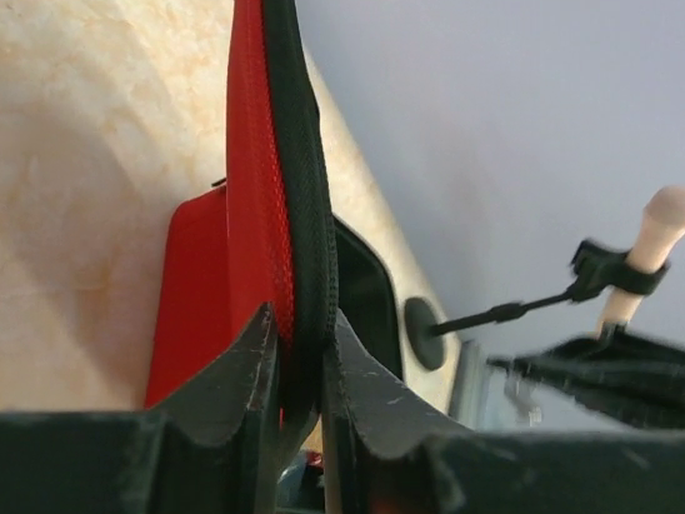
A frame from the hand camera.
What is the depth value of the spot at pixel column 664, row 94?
about 73.5 cm
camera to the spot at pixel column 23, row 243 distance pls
about 31.6 cm
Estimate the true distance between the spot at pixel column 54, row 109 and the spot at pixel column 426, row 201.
about 63.6 cm
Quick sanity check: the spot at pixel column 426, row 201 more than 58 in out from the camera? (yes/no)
no
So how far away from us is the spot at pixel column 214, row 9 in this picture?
about 59.3 cm
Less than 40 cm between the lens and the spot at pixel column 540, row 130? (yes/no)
no
